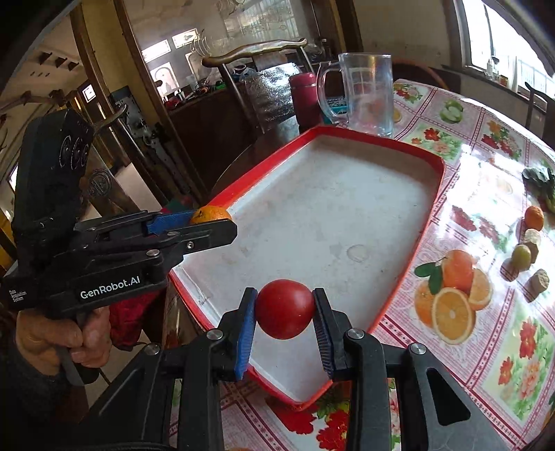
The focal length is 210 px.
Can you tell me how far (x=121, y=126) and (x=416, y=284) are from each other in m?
0.84

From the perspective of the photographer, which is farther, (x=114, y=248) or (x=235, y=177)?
(x=235, y=177)

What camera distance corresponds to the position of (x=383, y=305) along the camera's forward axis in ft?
0.45

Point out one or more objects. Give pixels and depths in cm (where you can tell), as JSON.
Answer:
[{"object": "desk", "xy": [485, 180]}, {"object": "red tomato", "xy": [284, 308], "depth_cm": 10.0}]

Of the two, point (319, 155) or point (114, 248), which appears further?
point (319, 155)

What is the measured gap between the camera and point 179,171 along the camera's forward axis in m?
1.08

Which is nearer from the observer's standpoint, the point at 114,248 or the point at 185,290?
the point at 114,248

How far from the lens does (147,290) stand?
84mm

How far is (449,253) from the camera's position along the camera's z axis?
0.508 ft

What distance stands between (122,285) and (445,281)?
222mm

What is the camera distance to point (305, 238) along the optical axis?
0.21 metres

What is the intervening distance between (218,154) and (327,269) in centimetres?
115.5

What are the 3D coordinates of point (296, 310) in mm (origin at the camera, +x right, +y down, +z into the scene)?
(6, 35, 100)

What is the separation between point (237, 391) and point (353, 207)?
20.3cm

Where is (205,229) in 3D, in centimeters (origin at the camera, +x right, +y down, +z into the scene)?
(-5.0, -0.6, 13.1)

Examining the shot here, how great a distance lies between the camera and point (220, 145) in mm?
1094

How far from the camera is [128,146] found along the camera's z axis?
0.54 m

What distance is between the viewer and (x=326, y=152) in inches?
11.56
